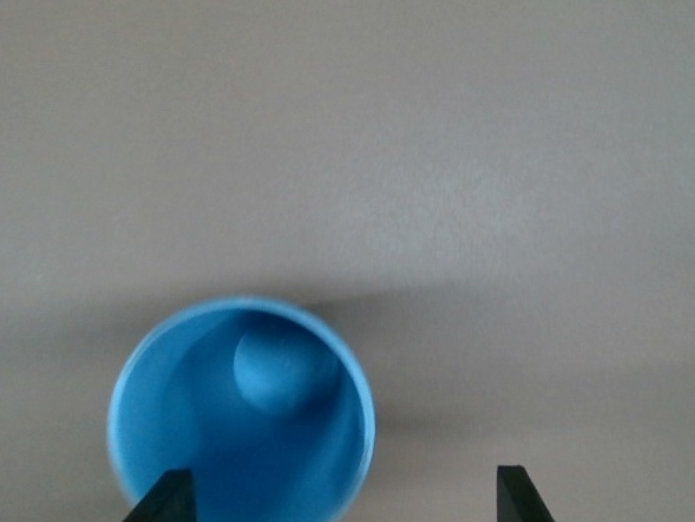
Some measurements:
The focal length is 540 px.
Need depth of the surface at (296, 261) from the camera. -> About 27.2 cm
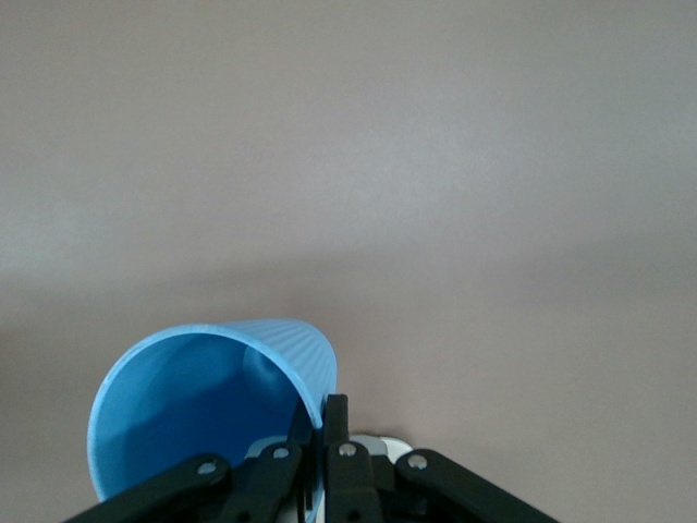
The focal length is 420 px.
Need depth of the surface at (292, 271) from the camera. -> About 52.8 cm
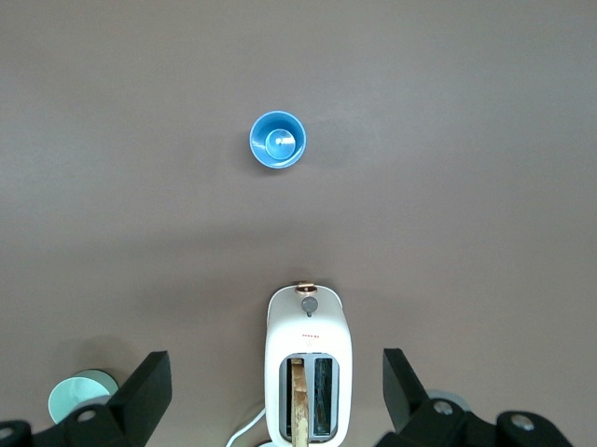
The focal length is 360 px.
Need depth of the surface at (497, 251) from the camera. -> About 66.6 cm
